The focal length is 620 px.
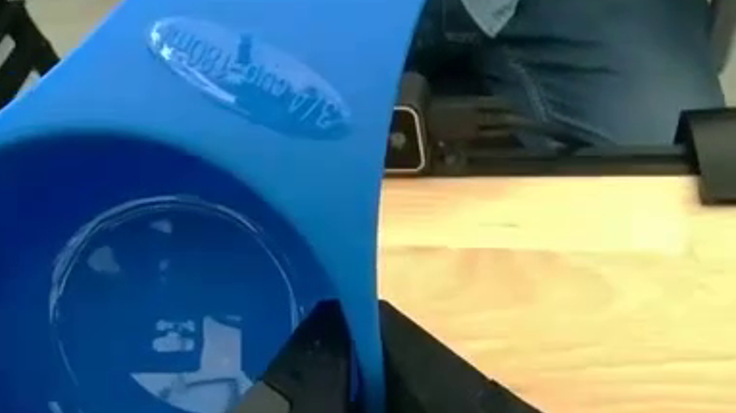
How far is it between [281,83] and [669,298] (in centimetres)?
23.7

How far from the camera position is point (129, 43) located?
9.7 cm

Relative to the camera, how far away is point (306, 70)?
3.92 inches

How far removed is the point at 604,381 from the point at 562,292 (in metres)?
0.044

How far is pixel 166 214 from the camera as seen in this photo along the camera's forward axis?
0.124 meters

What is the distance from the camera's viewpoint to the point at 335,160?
94 mm

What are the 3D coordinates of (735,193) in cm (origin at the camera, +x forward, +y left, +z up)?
(29.8, -16.4, 0.6)

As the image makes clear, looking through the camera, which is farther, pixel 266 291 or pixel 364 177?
pixel 266 291

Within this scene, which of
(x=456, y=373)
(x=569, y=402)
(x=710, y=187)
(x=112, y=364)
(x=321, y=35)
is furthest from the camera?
(x=710, y=187)

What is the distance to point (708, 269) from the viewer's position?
28.4cm

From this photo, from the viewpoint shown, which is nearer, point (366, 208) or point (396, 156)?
point (366, 208)

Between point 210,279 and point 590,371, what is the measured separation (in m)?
0.194

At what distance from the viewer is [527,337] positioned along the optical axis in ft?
0.922

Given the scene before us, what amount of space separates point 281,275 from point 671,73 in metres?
0.516

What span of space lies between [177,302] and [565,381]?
19.2 centimetres

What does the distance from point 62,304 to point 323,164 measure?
0.068 m

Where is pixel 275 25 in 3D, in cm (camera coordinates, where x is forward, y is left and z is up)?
(10.2, 1.5, 2.9)

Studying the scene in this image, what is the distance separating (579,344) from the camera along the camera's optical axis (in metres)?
0.275

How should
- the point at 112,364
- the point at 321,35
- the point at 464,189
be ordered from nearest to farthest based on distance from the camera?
the point at 321,35 → the point at 112,364 → the point at 464,189

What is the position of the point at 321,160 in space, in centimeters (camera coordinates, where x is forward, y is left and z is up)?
(9.4, 0.7, 0.7)

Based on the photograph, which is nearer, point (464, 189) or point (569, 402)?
point (569, 402)

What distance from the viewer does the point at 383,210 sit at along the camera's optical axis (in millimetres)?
342

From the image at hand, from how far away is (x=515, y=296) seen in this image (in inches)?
11.58
